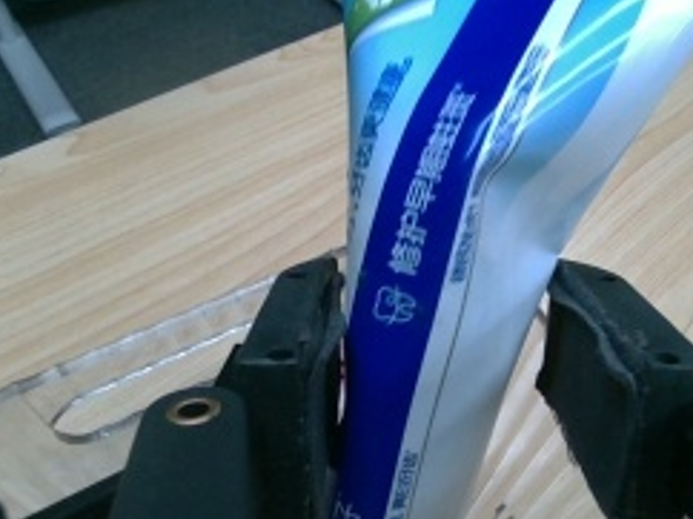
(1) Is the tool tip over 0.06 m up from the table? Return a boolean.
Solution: true
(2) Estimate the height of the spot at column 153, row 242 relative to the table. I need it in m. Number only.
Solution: 0.000
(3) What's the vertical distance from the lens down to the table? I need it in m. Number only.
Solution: 0.204
